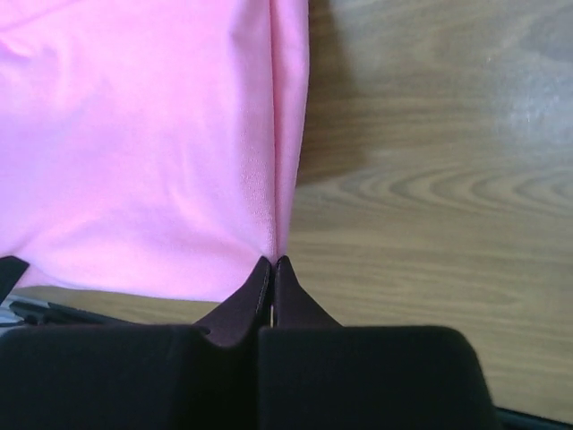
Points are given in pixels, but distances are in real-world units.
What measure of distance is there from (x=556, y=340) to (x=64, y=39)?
0.339 m

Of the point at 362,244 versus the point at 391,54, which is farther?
the point at 362,244

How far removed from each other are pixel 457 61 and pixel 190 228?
0.150m

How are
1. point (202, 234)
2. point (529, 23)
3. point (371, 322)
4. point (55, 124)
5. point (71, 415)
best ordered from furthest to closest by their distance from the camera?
point (371, 322) → point (55, 124) → point (202, 234) → point (529, 23) → point (71, 415)

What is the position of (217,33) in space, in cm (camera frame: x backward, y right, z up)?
(-16.3, -3.3, 8.5)

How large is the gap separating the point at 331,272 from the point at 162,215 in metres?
0.122

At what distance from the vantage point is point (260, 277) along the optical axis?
0.384ft

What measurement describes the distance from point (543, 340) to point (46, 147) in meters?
0.331

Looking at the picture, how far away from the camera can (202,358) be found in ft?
0.136

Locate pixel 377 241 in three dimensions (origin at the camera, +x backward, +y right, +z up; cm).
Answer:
(-22.1, 5.5, -1.5)

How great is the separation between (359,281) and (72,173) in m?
0.197

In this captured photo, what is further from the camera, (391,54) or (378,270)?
(378,270)

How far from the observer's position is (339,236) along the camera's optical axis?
9.04 inches

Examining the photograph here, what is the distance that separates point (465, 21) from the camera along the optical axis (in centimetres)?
14.4

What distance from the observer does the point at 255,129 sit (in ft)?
0.511

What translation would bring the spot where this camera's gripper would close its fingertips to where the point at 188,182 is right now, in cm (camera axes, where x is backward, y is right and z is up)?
(-3.7, -4.7, 3.8)

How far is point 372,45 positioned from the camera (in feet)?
0.528

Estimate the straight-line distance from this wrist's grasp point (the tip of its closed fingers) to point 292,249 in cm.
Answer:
10.3

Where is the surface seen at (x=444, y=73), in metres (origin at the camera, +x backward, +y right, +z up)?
(-0.157, 0.070, 0.064)

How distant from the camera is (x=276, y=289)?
0.346ft

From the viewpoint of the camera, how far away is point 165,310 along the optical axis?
0.366 meters

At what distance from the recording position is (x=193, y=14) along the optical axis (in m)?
0.165

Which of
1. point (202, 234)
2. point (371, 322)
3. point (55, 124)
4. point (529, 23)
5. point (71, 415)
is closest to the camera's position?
point (71, 415)

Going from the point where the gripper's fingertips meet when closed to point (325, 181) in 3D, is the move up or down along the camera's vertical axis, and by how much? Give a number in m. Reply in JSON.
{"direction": "up", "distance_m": 0.041}

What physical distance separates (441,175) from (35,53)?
0.239 metres

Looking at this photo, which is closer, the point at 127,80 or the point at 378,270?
the point at 127,80

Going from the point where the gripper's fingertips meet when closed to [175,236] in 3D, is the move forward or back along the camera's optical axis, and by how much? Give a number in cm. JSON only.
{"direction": "forward", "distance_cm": 3.9}
